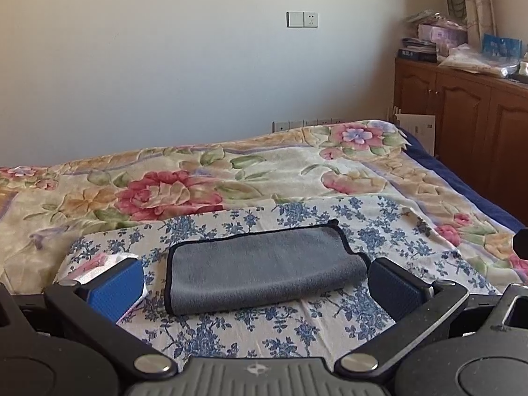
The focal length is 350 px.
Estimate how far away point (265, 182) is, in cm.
86.9
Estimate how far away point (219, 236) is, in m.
0.624
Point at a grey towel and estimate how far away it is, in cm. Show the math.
Pixel: (264, 270)
Opposite edges: (166, 282), (360, 255)
Span in the image = √((360 - 166)² + (282 - 255)²) = 196 px
Real span ≈ 28.3 cm
Depth = focal length × real span / span in the image = 350 × 28.3 / 196 = 50.5 cm
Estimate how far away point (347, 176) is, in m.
0.869
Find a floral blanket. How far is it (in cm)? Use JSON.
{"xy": [208, 178], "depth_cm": 89.4}
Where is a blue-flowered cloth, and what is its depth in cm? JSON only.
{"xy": [376, 231], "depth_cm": 61.3}
